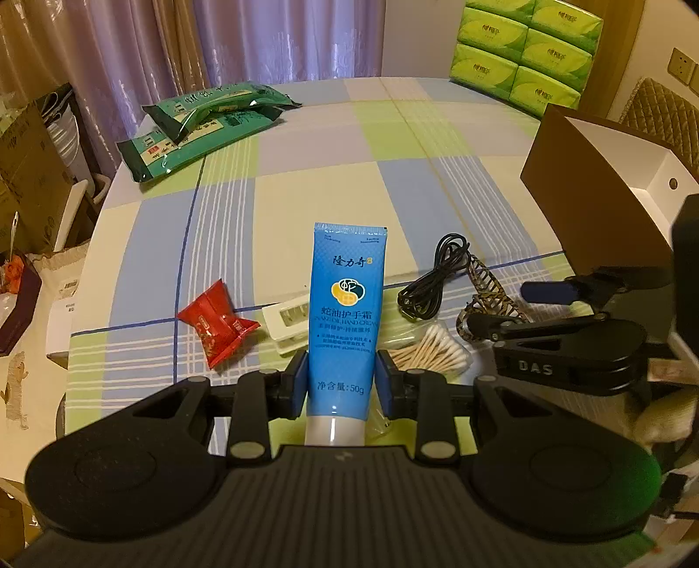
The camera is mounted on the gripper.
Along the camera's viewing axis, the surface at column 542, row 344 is 5.9 inches out.
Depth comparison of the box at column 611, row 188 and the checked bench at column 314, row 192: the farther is the checked bench.
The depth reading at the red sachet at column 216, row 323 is 9.0 inches.
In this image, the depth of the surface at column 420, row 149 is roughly 15.6 inches.
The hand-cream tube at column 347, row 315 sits 6.3 inches from the camera.
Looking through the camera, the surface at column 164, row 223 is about 12.3 inches away.
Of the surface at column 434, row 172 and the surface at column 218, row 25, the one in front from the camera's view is the surface at column 434, row 172.
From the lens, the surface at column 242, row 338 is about 9.0 inches away.
